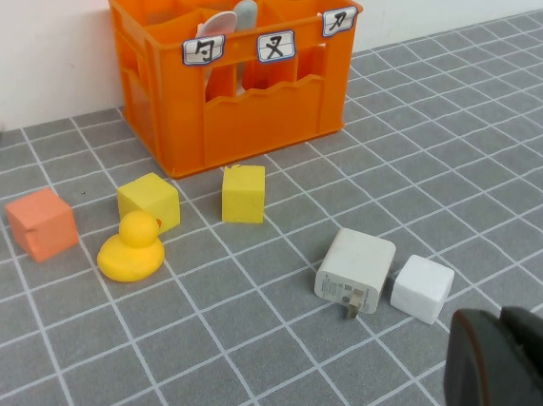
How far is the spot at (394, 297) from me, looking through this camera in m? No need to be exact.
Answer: Approximately 0.41 m.
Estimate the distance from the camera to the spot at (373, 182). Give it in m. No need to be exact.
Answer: 0.54 m, roughly.
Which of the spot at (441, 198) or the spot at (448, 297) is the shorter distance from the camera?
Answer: Closer: the spot at (448, 297)
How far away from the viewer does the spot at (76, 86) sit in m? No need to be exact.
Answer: The spot at (76, 86) sits about 0.62 m away.
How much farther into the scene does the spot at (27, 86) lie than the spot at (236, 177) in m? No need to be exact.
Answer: Depth difference is 0.11 m.
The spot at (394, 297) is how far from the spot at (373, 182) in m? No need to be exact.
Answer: About 0.16 m, straight-line.
